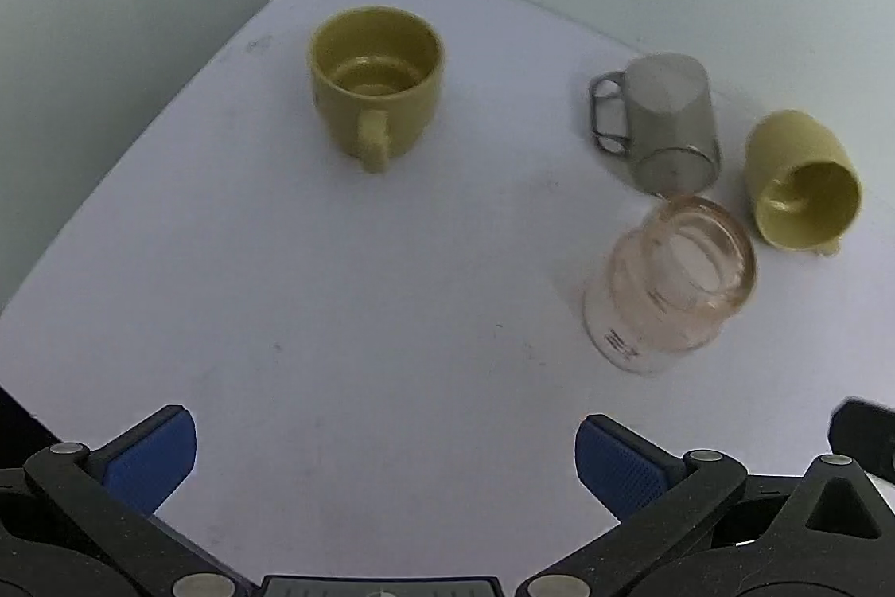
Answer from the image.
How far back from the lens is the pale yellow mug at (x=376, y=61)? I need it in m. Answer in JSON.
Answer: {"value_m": 0.415}
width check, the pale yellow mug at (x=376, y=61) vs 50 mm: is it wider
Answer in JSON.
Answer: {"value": true}
